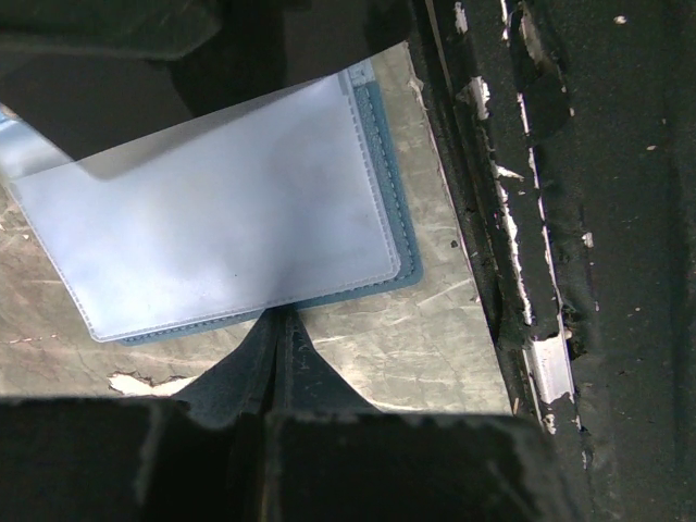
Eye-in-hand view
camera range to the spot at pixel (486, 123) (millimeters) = 117
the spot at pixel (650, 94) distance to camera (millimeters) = 113
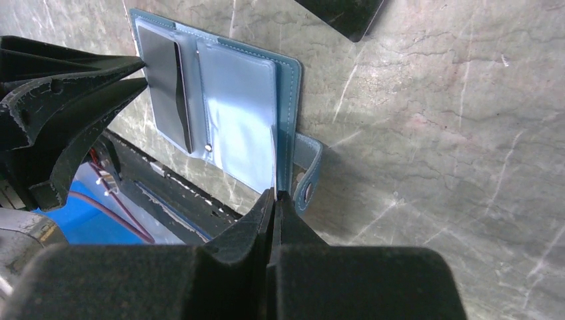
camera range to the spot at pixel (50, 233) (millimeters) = 115
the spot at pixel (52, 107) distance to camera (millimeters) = 157
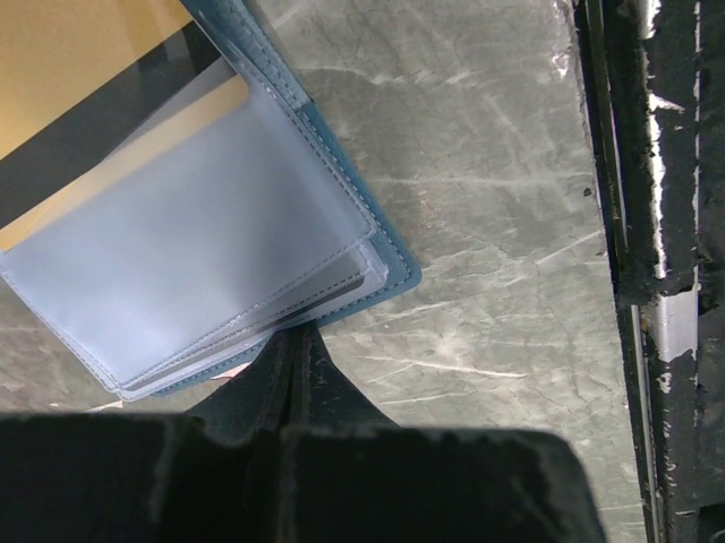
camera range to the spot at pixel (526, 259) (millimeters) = 137
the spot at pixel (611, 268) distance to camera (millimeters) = 140
